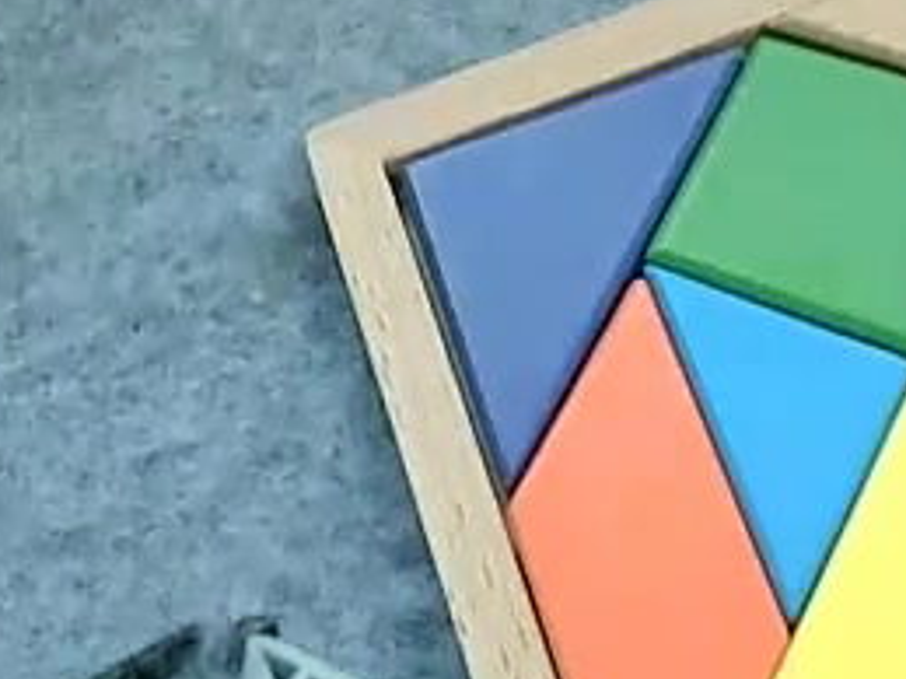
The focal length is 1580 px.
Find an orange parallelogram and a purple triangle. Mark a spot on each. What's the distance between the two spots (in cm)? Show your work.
Orange parallelogram: at (641, 579), depth ~ 18.3 cm
Purple triangle: at (554, 225), depth ~ 20.3 cm
Gap in the image plane ~ 4.4 cm
Depth gap = 20.3 - 18.3 = 2.0 cm
Total distance = sqrt(gap in the image plane**2 + depth gap**2) = sqrt(4.4**2 + 2.0**2) = 4.8 cm
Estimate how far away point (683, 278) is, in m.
0.196
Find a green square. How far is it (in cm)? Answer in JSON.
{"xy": [844, 187], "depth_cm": 19.5}
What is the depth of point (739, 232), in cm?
19.6
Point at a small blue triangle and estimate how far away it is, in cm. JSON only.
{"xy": [806, 418], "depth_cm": 18.5}
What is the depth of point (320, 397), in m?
0.211
